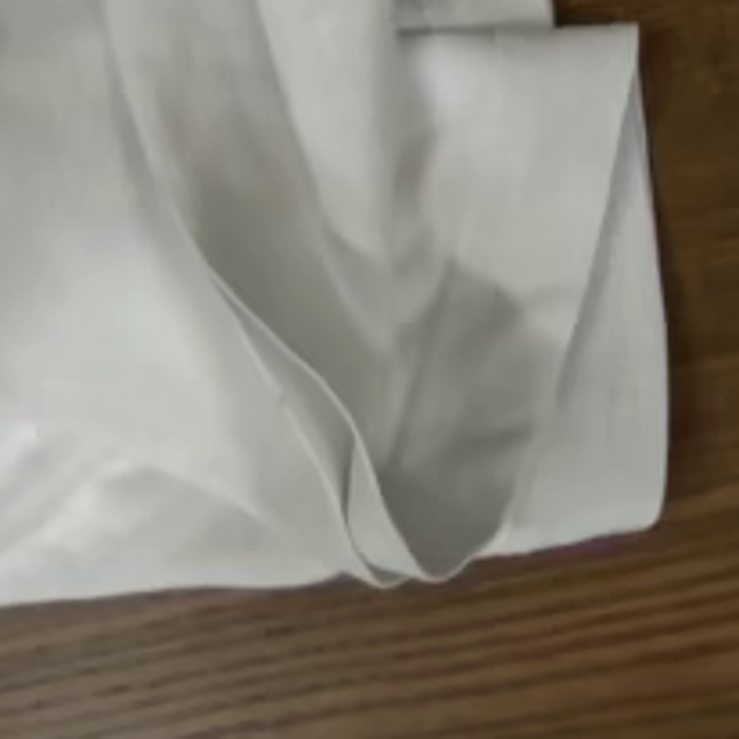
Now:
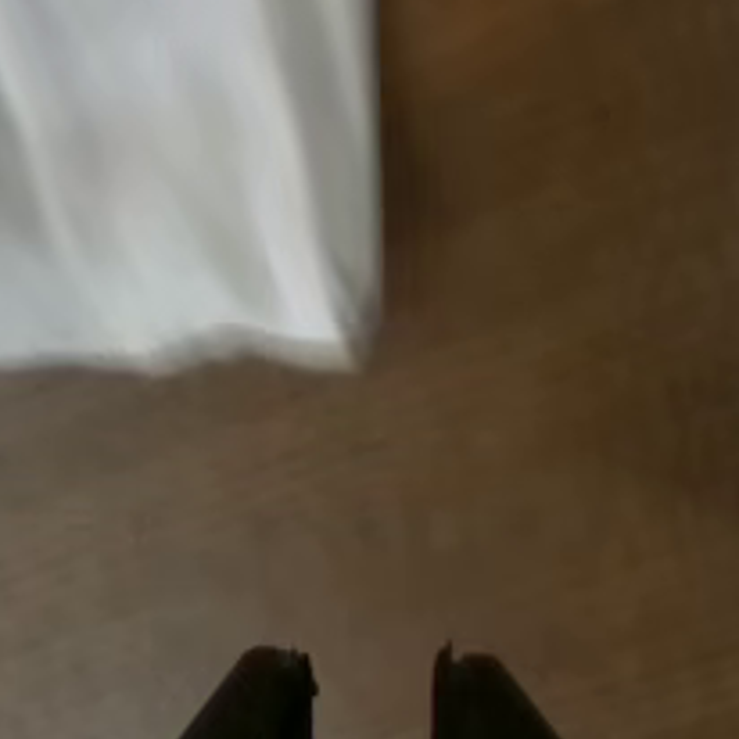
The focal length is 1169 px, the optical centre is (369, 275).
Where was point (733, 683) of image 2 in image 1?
out of view
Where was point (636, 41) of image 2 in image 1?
out of view
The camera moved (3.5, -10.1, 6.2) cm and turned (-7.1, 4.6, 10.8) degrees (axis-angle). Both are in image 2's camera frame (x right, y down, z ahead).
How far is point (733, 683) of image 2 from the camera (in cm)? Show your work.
In image 1: out of view, so can't triangulate
Depth ≈ 14.0 cm
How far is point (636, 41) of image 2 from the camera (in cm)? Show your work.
In image 1: out of view, so can't triangulate
Depth ≈ 11.8 cm
